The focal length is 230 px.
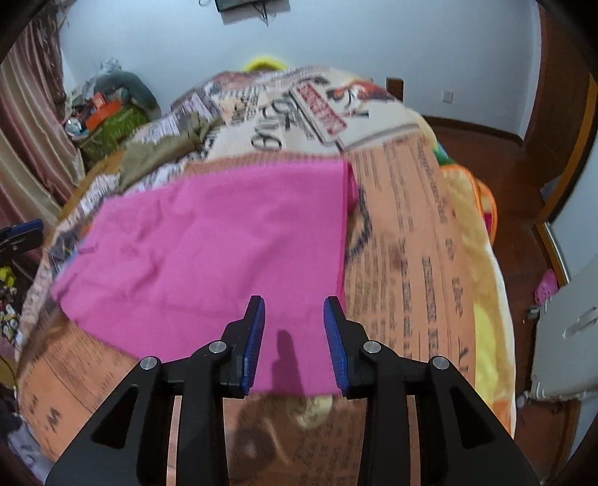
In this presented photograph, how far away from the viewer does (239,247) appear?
0.636 feet

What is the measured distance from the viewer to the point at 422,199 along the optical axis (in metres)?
0.237

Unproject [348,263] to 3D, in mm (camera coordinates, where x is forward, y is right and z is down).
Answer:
(205, 51, 13)

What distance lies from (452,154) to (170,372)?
1631mm

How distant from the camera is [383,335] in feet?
0.545

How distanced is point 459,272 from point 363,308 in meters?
0.108

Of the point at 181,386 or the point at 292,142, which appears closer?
the point at 181,386

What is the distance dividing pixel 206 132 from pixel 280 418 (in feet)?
1.558

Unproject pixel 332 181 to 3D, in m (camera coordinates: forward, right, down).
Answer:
(0.207, 0.037, -0.062)

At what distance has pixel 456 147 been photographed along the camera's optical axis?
3.779ft

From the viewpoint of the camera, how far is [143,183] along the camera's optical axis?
0.381m

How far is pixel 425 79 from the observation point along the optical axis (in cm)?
104.4

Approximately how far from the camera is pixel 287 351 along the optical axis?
0.477ft

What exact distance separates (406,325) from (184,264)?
19.9 cm

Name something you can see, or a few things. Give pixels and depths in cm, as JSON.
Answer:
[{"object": "pink pants", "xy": [209, 246], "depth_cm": 19.8}, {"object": "printed blanket", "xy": [407, 239], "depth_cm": 21.9}]

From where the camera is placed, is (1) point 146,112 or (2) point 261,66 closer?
(2) point 261,66

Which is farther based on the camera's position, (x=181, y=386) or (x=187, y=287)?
(x=187, y=287)

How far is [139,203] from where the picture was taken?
0.239m
